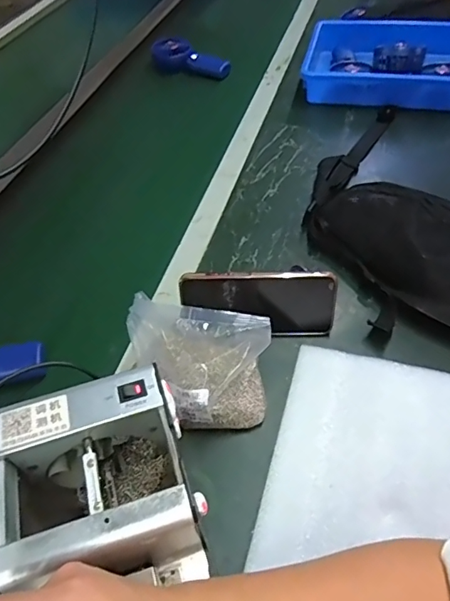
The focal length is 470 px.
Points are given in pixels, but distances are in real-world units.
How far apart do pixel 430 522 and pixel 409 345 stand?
19.5 cm

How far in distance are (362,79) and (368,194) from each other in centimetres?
32.7

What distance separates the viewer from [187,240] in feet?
2.176

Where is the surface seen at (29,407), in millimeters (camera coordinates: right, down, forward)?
(-145, 79, 347)

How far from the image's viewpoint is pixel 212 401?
0.451m

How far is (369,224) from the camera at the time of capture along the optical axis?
1.902 ft

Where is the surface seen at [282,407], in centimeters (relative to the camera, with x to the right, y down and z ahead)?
(6.0, 11.2, 48.8)

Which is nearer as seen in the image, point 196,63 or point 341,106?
point 341,106

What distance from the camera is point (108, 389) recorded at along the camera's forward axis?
355 millimetres

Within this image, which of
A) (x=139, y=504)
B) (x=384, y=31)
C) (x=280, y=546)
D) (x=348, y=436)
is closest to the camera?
(x=139, y=504)

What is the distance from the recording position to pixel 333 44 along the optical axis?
0.971m

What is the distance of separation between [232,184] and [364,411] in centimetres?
40.9

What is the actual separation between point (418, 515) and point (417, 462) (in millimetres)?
49

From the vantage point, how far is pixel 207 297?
1.772 feet

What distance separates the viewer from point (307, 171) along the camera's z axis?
74.8cm

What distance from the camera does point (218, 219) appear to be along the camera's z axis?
0.690 meters

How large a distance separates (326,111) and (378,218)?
14.82 inches

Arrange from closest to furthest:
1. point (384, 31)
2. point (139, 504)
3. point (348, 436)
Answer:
point (139, 504), point (348, 436), point (384, 31)

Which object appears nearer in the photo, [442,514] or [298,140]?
[442,514]

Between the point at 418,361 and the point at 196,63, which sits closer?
the point at 418,361

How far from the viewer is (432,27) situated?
0.910 m

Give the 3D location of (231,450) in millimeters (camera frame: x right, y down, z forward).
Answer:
(7, 150, 466)

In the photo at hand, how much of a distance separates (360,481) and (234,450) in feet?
0.398
